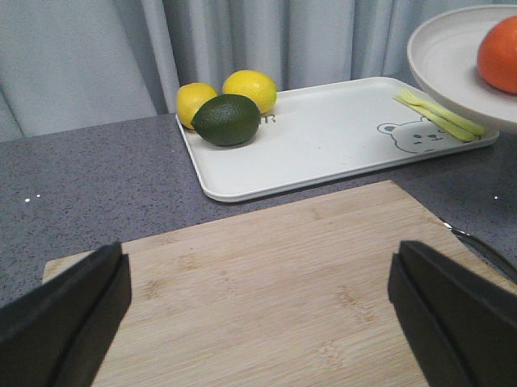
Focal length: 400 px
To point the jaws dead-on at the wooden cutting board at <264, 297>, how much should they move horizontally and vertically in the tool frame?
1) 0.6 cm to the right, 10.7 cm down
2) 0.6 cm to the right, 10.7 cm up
1) 0.6 cm to the right, 10.7 cm down
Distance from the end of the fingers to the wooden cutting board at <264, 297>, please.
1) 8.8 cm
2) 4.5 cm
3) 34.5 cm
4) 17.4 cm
4) 17.4 cm
